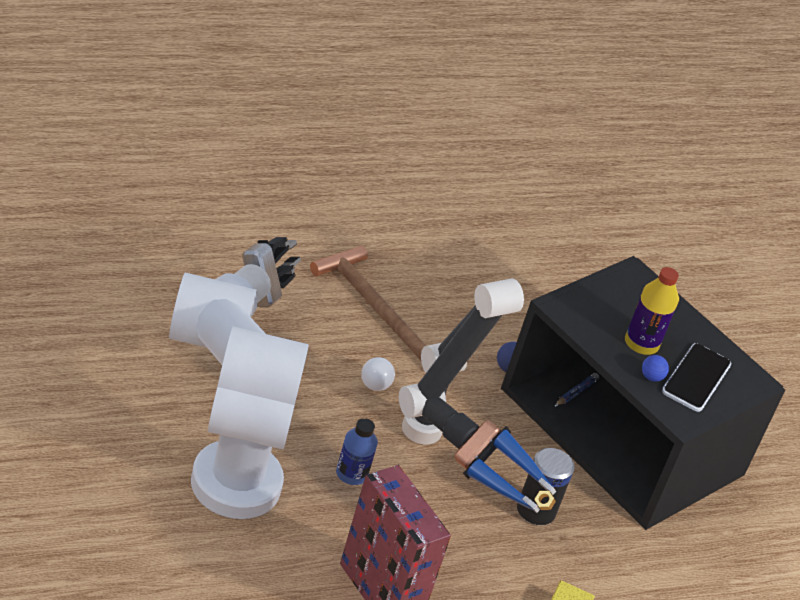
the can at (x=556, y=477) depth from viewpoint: 3.15 metres
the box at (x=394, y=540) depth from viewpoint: 2.92 metres
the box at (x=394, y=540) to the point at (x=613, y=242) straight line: 1.09 metres
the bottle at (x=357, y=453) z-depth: 3.16 metres
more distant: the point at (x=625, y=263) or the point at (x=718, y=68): the point at (x=718, y=68)
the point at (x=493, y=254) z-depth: 3.71 metres
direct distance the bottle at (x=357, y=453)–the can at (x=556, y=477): 0.32 metres
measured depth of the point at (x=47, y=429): 3.16 metres
